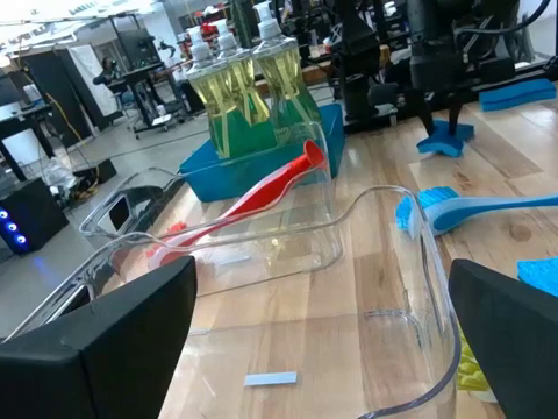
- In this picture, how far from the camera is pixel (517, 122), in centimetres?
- 54.0 centimetres
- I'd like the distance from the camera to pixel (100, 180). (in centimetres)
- 453.5 centimetres
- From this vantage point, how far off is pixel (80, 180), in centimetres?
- 434.9 centimetres
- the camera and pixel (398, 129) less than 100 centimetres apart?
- Yep
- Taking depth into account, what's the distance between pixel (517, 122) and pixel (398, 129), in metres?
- 0.189 metres
